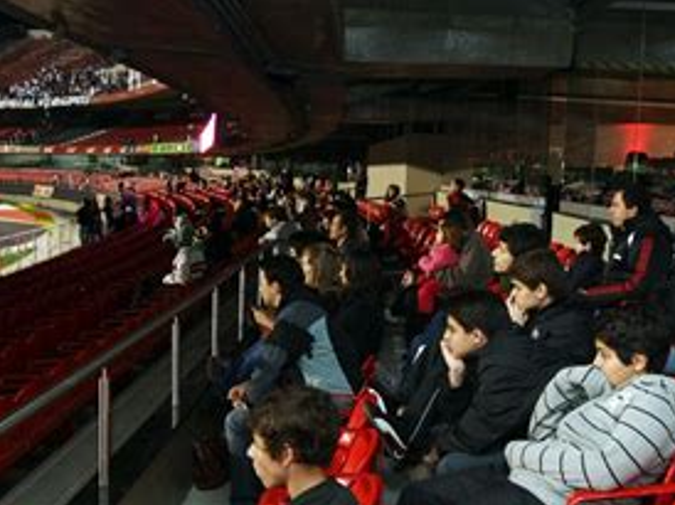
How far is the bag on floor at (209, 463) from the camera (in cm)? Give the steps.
Edge pixels: (209, 436), (209, 490)
Actual size ≈ 25.1 cm
Size in the image = 490 − 436 = 54 px
Focal length ≈ 970 px
Distance = focal length × actual size ÷ size in the image = 970 × 25.1 ÷ 54 = 450.9 cm
